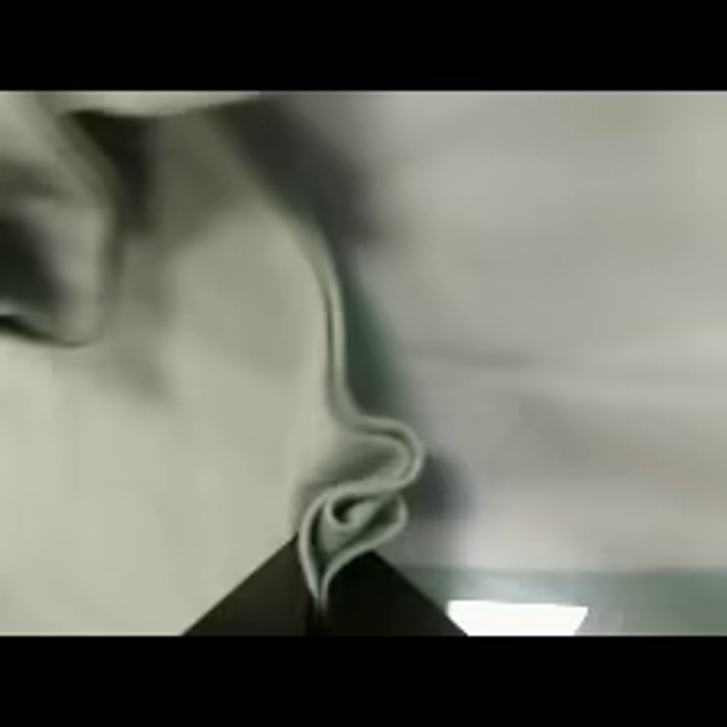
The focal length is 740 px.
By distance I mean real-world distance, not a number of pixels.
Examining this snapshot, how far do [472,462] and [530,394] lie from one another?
0.075ft

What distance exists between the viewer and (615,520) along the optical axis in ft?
0.469

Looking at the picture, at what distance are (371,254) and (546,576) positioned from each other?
3.07 inches

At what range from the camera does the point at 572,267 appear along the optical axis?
0.126 meters

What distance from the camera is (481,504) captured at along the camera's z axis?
162 mm

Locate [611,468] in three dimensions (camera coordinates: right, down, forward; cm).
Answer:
(5.5, 1.2, 13.9)

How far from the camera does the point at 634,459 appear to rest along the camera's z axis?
0.135m

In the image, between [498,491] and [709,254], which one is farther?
[498,491]

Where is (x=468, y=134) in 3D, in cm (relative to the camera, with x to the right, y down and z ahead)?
(2.6, -4.6, 12.7)

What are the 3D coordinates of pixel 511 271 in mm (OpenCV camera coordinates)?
(35, -24, 133)

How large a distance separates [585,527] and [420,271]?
0.061m

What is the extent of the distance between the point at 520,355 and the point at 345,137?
5.3 centimetres

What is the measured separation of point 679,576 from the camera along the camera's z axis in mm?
139

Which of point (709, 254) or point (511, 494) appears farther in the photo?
point (511, 494)

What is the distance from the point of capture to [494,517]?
0.529ft

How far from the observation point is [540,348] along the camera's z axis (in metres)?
0.137

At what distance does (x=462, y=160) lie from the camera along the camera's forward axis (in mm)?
130

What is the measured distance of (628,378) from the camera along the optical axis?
129 millimetres

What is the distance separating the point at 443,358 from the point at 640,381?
0.126 feet
